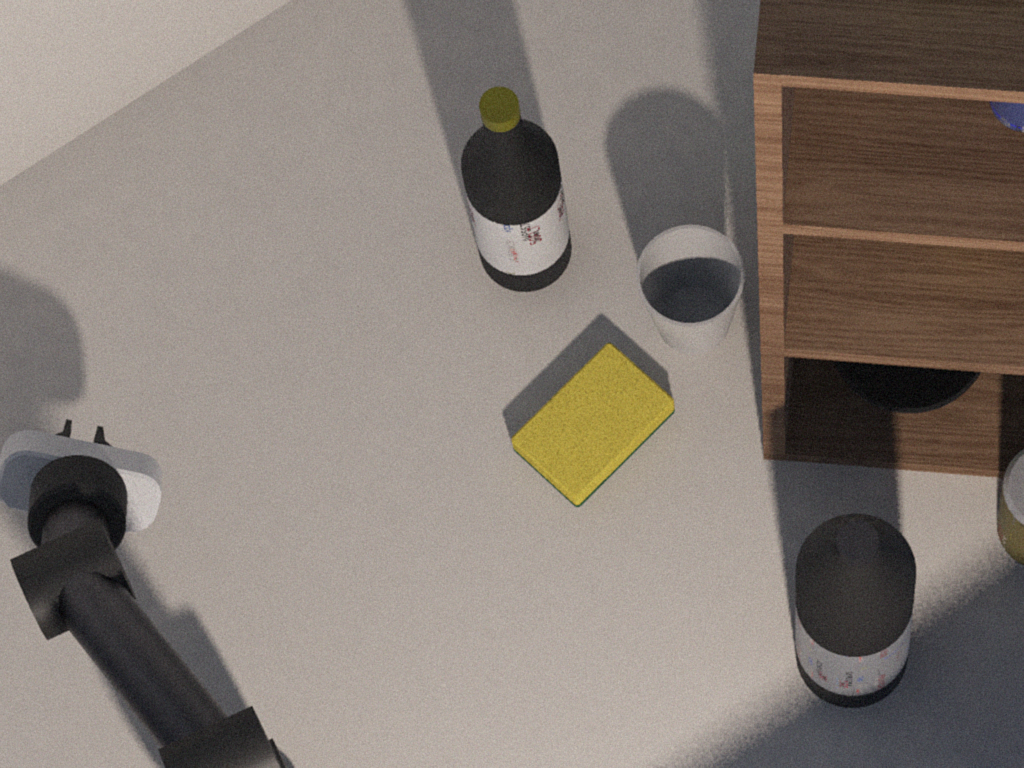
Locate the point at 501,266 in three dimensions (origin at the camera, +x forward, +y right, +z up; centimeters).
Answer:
(313.0, -0.8, 9.4)

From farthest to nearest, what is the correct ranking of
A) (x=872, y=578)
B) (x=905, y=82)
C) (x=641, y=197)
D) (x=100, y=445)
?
1. (x=641, y=197)
2. (x=100, y=445)
3. (x=872, y=578)
4. (x=905, y=82)

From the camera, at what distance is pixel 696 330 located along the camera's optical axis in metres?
3.063

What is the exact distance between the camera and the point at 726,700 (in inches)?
120.26

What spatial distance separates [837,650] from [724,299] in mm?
377

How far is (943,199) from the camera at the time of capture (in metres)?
2.621

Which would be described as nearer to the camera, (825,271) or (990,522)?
(825,271)

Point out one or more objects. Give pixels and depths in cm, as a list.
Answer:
- bottle [854, 609]: 281.2 cm

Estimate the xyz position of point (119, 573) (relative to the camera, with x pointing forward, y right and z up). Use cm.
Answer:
(286.5, -28.8, -13.9)

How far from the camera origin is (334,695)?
3078 millimetres

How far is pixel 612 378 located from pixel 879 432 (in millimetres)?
217

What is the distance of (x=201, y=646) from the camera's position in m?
3.098

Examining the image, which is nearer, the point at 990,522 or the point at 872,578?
the point at 872,578

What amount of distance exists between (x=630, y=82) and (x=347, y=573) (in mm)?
477

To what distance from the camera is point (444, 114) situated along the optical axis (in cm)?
323.2

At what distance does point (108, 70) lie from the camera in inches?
125.31

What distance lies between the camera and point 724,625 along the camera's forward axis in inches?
121.04

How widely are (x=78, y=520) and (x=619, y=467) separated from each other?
0.460m
